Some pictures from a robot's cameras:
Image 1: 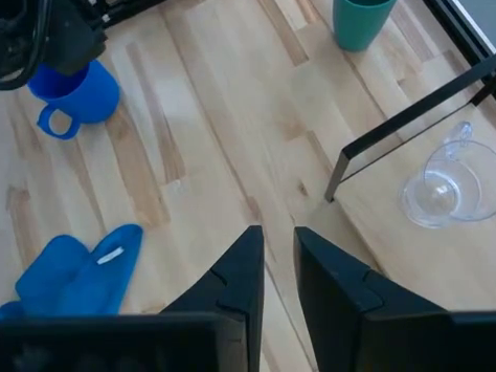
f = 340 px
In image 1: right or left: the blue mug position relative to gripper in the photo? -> left
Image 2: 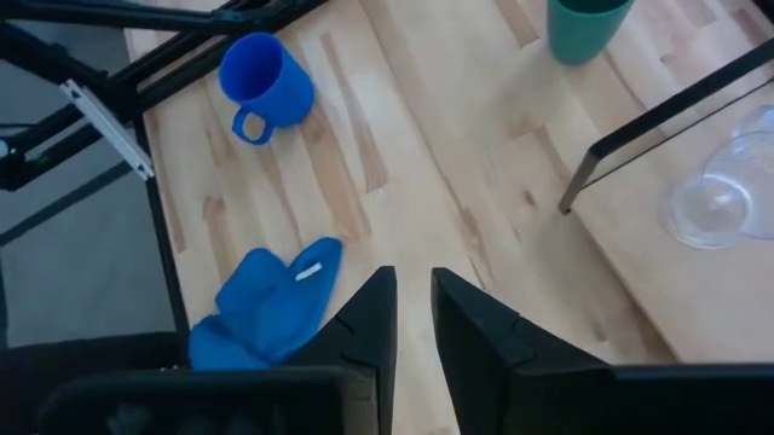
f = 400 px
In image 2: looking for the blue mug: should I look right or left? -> left
